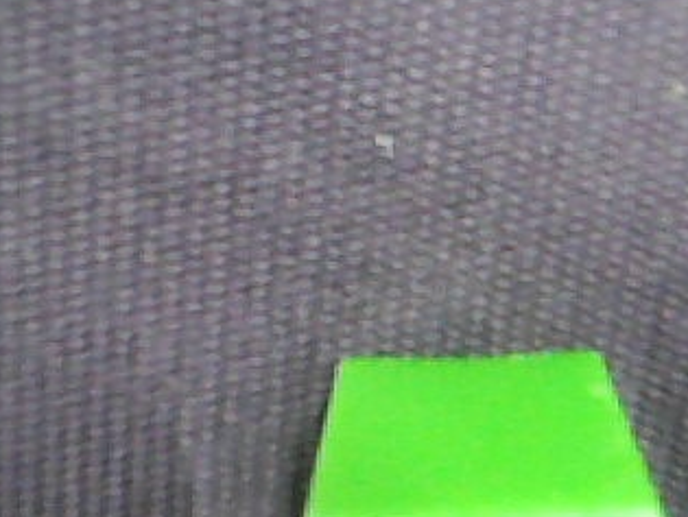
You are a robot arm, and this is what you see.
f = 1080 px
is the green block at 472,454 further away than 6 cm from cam yes
